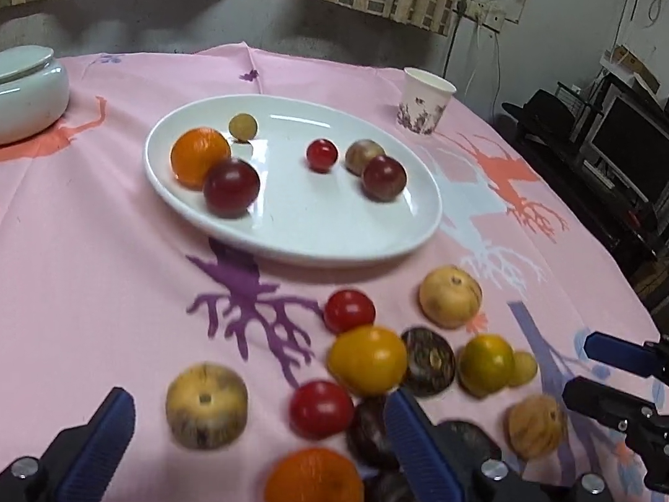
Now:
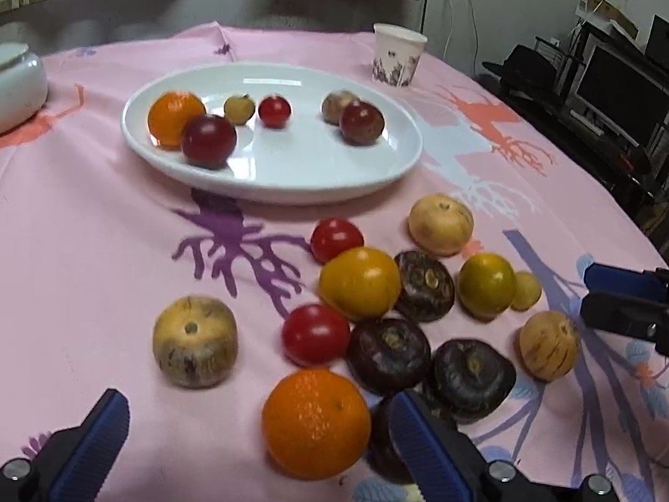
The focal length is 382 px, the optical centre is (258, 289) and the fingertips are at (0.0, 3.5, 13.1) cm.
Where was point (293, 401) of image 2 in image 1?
[294, 474]
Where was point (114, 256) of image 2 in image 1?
[128, 303]
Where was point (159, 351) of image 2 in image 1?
[172, 417]
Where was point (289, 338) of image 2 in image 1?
[296, 412]
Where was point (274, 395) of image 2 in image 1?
[278, 467]
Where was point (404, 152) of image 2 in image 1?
[423, 219]
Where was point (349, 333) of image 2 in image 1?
[353, 410]
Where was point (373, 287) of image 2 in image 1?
[381, 370]
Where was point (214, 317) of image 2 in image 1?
[228, 389]
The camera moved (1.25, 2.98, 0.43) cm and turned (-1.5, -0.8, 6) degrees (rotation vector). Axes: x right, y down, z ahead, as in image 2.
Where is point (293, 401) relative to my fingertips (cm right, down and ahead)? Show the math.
In image 1: (294, 474)
Lens distortion: too large to triangulate
Depth ~ 13.6 cm
Right of the camera = (x - centre x) * depth / focal length = (293 - 258) * 13.6 / 382 = 1.2 cm
Down from the camera = (y - centre y) * depth / focal length = (401 - 289) * 13.6 / 382 = 4.0 cm
From the fingertips = (right, down, depth) - fingertips = (1.2, 4.0, 13.6) - (0.0, 3.5, 13.1) = (1.2, 0.5, 0.5) cm
Between the fingers? yes
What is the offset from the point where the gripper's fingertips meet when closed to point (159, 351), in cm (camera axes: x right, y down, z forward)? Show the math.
In image 1: (172, 417)
Lens distortion: too large to triangulate
Depth ~ 15.8 cm
Right of the camera = (x - centre x) * depth / focal length = (159 - 258) * 15.8 / 382 = -4.1 cm
Down from the camera = (y - centre y) * depth / focal length = (351 - 289) * 15.8 / 382 = 2.6 cm
From the fingertips = (right, down, depth) - fingertips = (-4.1, 2.6, 15.8) - (0.0, 3.5, 13.1) = (-4.1, -0.9, 2.7) cm
Between the fingers? no
